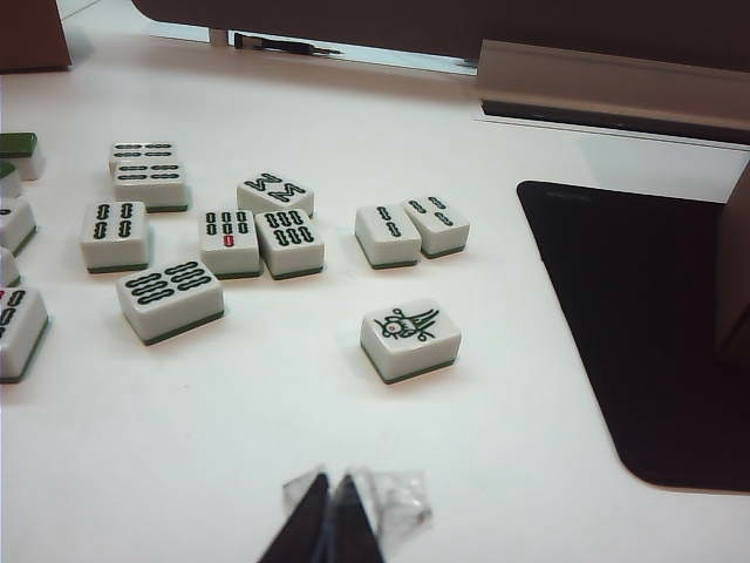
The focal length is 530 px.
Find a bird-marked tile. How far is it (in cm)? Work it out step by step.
Position in the image: (409, 338)
Edges: (365, 352), (455, 325)
Size in the image = √((455 - 365)² + (352 - 325)²) = 94 px
Physical size ≈ 4.8 cm
Distance from the camera = focal length × physical size / size in the image = 530 × 4.8 / 94 = 27.1 cm
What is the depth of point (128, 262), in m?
0.308
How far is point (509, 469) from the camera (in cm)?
23.7
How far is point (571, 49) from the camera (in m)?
0.665
